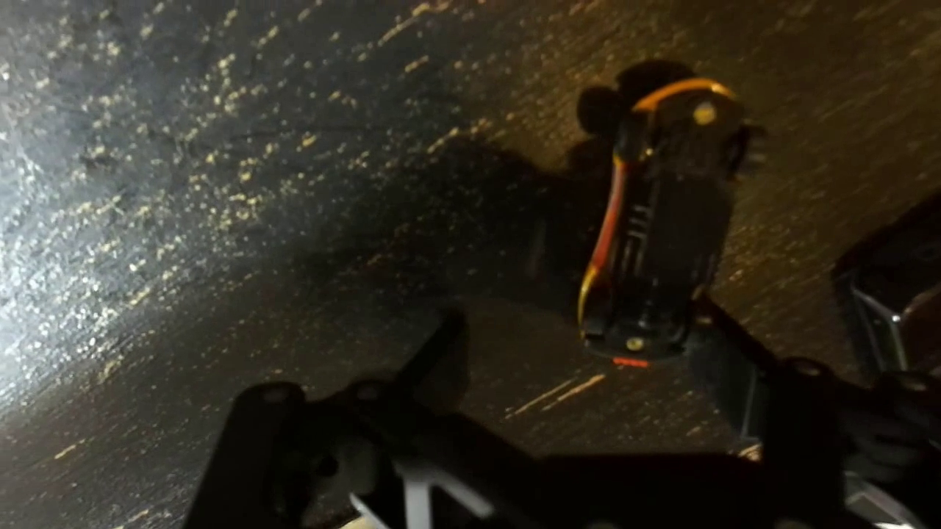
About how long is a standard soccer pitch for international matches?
About 100 to 110 metres.
Determine the physical width of the toy car at x=662, y=228. I need it in centimetres. Just the number.
3.0
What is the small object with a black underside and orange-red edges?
It is a toy car.
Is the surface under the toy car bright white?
No, it's dark with pale specks.
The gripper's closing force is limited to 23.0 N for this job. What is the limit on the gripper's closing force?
The closing force is limited to 23.0 N.
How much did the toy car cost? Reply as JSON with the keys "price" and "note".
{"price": null, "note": "The price can't be told from the photo."}
